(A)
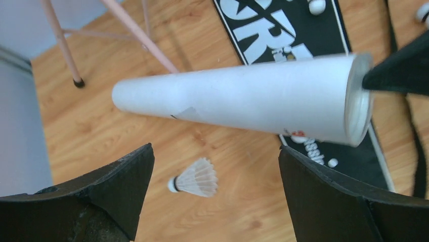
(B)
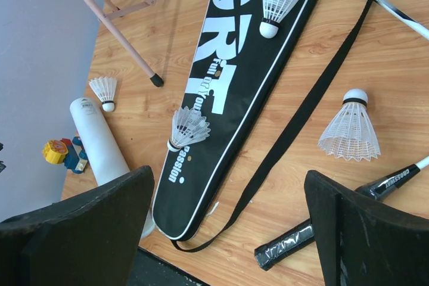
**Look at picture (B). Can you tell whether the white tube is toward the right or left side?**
left

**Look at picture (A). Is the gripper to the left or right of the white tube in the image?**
left

